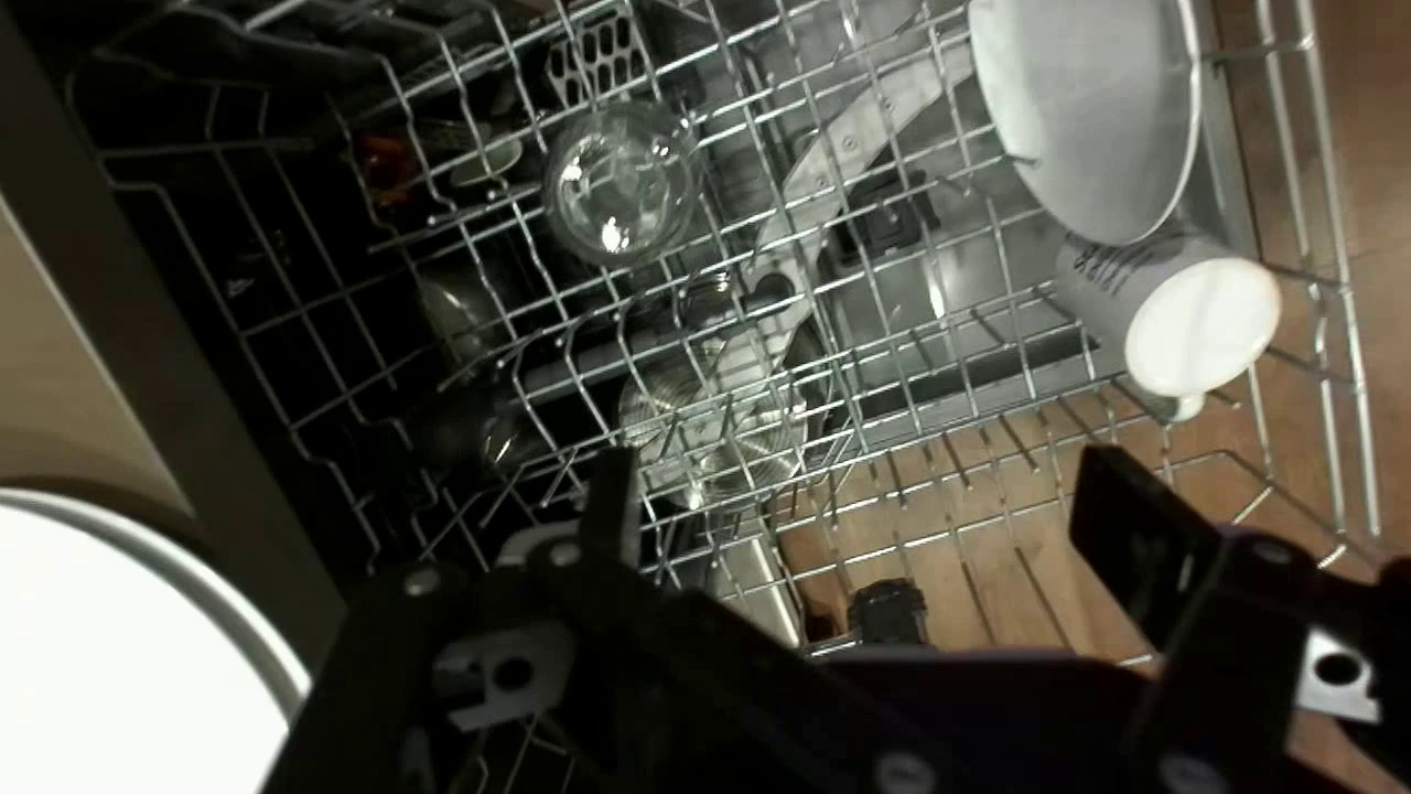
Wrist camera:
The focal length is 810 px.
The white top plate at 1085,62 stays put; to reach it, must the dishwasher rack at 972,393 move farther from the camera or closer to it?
closer
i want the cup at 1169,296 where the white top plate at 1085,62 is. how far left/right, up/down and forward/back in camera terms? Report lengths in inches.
left by 2.4 / up by 4.3 / back by 1.4
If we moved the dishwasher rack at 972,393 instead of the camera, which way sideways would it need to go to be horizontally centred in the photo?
left
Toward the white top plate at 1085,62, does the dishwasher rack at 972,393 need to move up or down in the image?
up
